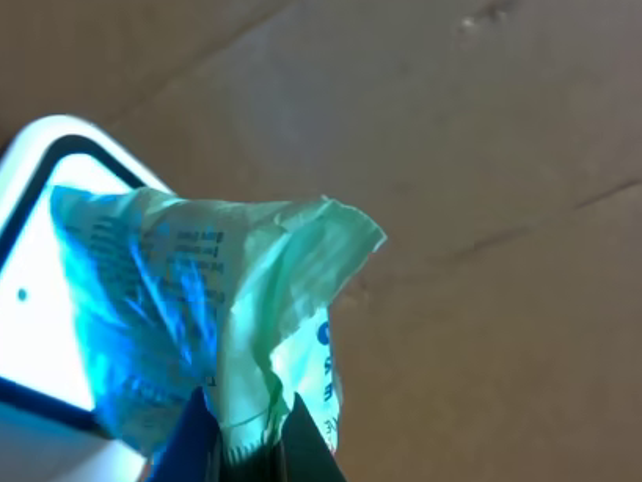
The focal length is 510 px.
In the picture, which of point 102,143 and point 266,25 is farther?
point 266,25

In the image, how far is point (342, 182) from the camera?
254 mm

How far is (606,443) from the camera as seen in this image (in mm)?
319

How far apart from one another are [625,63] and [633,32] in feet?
0.040

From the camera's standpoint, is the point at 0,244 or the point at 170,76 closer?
the point at 0,244

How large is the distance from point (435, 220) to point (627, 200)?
0.084 metres

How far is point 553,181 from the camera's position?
0.246 metres

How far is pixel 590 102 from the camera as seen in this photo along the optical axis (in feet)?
0.751

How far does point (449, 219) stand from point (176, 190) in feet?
0.457

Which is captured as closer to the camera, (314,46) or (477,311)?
(314,46)

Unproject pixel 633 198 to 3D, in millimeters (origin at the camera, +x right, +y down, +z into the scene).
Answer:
(141, -20, 248)

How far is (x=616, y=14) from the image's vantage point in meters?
0.212

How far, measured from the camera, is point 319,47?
0.224 metres

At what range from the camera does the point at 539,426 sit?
12.48 inches

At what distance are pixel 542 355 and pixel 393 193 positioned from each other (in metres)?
0.126

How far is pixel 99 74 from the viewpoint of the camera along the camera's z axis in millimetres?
235

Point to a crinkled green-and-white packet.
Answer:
[220, 286]

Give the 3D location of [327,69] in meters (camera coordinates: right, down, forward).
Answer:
(0.002, -0.077, 0.229)
